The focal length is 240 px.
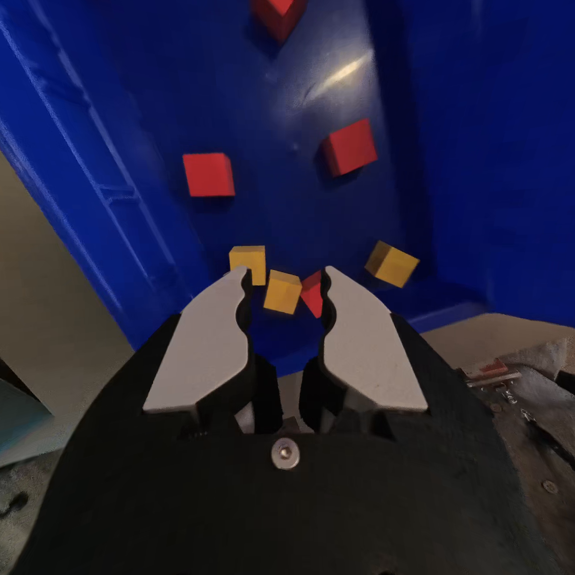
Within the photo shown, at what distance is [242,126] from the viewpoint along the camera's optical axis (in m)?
0.17

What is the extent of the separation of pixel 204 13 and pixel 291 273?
0.576ft

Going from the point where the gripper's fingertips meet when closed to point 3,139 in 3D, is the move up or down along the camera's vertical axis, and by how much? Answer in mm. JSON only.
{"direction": "up", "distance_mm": 39}

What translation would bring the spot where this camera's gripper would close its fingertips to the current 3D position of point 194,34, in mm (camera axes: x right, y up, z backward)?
(-57, 148, -7)

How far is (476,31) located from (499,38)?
14 mm

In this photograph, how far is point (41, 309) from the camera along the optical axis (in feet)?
0.67

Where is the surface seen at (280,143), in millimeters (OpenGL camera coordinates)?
(-5, 103, -173)

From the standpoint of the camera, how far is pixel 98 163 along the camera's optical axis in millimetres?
115

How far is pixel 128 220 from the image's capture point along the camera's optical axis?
0.404ft

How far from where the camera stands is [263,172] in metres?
0.18

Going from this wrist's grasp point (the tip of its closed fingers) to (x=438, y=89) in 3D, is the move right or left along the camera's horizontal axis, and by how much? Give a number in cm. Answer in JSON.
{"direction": "right", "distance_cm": 9.4}

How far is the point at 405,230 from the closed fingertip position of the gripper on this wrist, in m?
0.12

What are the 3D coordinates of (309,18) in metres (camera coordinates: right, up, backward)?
(0.014, 0.168, -0.151)

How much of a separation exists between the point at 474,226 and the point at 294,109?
14.5 centimetres

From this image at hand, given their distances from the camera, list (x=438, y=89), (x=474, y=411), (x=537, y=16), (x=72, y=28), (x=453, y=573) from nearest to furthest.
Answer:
(x=453, y=573) < (x=474, y=411) < (x=537, y=16) < (x=72, y=28) < (x=438, y=89)

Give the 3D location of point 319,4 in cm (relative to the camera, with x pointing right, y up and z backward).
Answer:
(2.0, 17.5, -14.9)

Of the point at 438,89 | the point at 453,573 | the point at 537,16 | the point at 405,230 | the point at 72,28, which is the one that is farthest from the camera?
the point at 405,230

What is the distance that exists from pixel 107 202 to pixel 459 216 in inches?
8.34

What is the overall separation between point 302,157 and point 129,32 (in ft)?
0.42

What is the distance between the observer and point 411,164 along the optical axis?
18.3cm

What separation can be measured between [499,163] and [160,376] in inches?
7.46

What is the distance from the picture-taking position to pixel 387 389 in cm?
6.5

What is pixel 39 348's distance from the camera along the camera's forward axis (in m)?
0.22

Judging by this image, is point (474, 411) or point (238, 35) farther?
point (238, 35)

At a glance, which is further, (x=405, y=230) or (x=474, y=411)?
(x=405, y=230)

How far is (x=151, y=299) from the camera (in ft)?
0.41

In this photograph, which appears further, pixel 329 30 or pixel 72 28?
pixel 329 30
